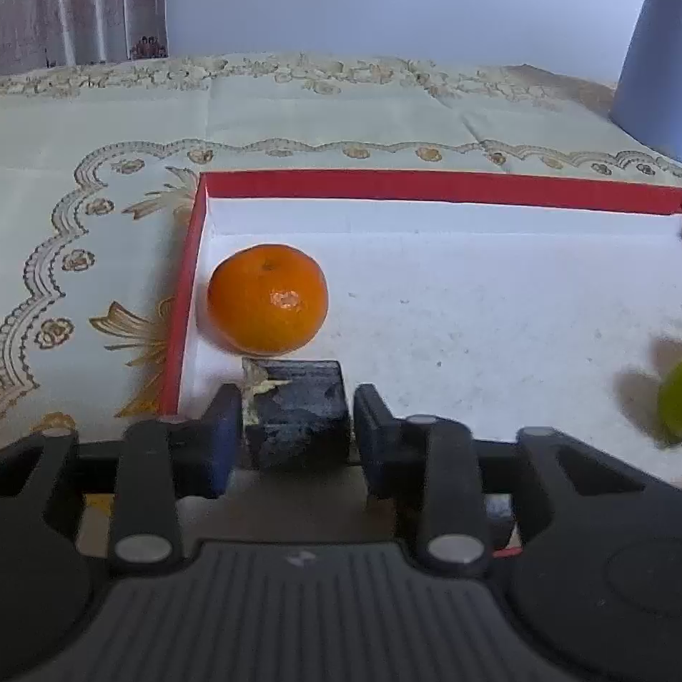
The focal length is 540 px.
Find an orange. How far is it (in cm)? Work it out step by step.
Position in the image: (267, 300)
Edges: (205, 300), (327, 300)
Size in pixels = 327 - 205 = 122 px
True size ≈ 4.4 cm
Distance = focal length * true size / size in pixels = 540 * 4.4 / 122 = 19.5 cm
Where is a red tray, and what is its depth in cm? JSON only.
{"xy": [429, 186], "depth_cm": 26.2}
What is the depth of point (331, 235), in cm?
26.4
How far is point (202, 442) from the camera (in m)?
0.098
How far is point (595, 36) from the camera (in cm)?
90.1
